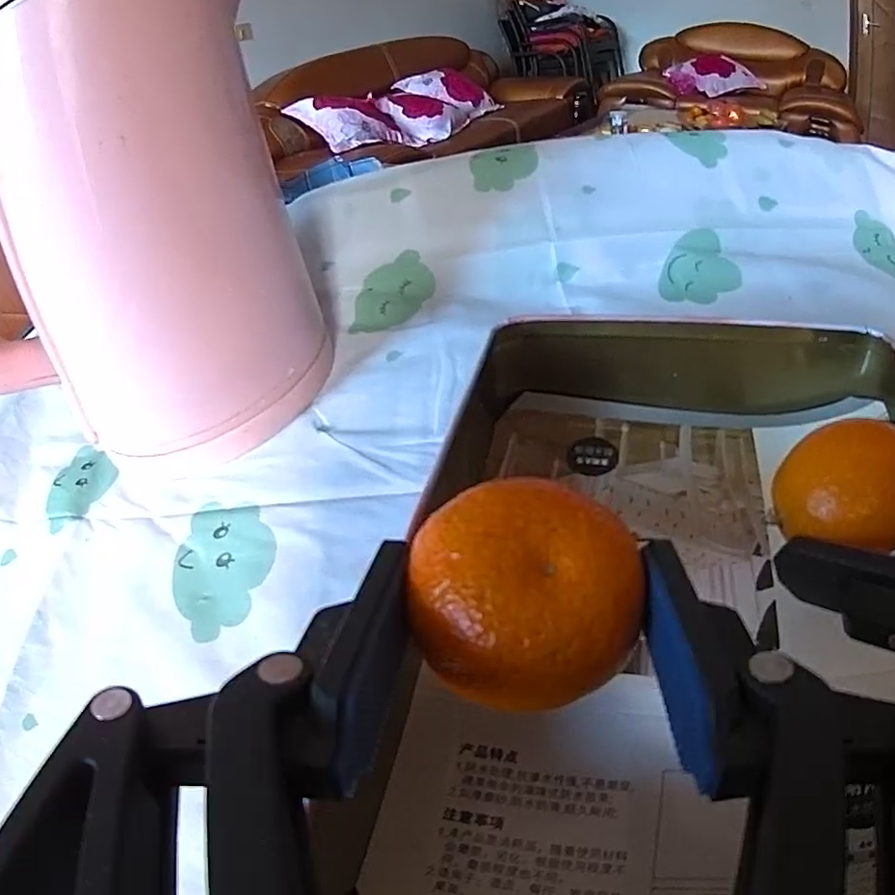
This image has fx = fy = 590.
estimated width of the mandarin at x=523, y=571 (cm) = 4
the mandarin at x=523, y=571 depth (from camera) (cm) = 10
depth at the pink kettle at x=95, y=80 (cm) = 15
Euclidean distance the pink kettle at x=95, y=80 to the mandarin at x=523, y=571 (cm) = 22
